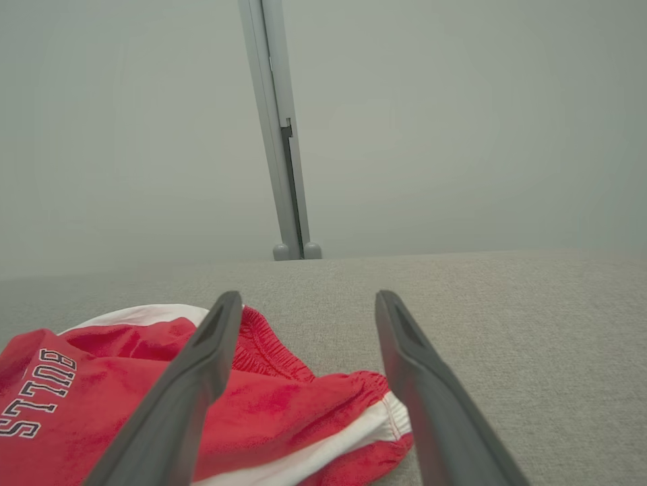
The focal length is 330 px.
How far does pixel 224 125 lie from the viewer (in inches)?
26.17

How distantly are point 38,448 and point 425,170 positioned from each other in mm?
674

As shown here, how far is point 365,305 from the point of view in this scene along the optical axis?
320 mm

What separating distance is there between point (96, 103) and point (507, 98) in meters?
0.78

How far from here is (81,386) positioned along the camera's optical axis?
19.0cm

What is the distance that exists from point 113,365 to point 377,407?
7.05 inches

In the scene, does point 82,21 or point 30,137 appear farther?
point 30,137

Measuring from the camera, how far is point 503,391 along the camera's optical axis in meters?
0.22

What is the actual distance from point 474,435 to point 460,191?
2.240 feet

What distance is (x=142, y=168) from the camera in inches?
28.07

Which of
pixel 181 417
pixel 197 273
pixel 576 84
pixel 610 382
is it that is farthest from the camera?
pixel 576 84

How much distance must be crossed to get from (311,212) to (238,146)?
0.664 ft

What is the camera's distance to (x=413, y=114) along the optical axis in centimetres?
63.2

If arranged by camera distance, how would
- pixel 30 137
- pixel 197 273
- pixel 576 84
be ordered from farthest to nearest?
pixel 30 137 → pixel 576 84 → pixel 197 273

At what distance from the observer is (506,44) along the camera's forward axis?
0.57 meters

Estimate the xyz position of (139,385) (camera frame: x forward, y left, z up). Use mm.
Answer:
(202, 121, -93)

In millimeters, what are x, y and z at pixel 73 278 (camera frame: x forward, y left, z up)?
(458, 368, -51)

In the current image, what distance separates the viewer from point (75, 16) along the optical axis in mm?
594

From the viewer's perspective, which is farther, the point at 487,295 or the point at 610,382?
the point at 487,295

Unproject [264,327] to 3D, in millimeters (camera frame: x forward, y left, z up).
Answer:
(264, 49, -69)

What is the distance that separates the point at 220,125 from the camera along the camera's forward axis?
665 millimetres

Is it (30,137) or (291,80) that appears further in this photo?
(30,137)

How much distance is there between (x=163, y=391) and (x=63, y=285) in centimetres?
49.4
